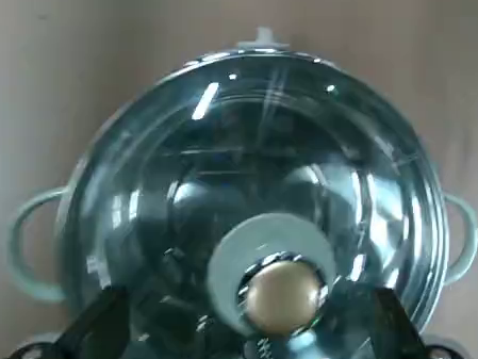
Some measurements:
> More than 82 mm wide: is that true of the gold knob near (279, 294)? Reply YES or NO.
NO
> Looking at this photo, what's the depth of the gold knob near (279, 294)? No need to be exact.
around 20 cm
